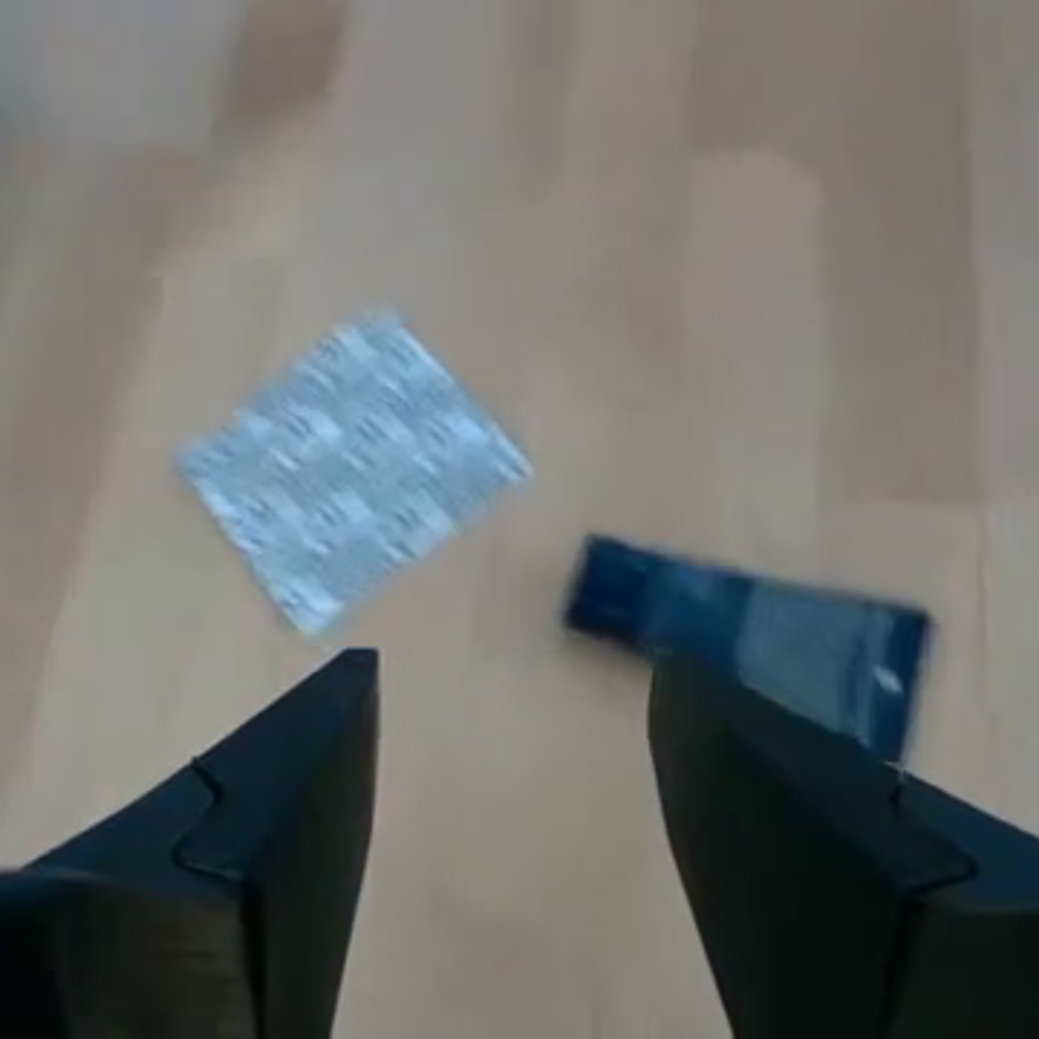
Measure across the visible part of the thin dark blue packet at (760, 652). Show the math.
Real span ≈ 10.1 cm
Edges: (566, 608), (915, 687)
Apparent span = √((915 - 566)² + (687 - 608)²) = 358 px
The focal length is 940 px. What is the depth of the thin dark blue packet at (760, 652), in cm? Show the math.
Distance = focal length · real span / apparent span = 940 · 10.1 / 358 = 26.5 cm
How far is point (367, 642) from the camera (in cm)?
28.8
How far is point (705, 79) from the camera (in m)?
0.347
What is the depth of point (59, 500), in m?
0.318
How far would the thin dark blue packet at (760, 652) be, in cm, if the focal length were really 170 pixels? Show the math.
Distance = focal length · real span / apparent span = 170 · 10.1 / 358 = 4.8 cm
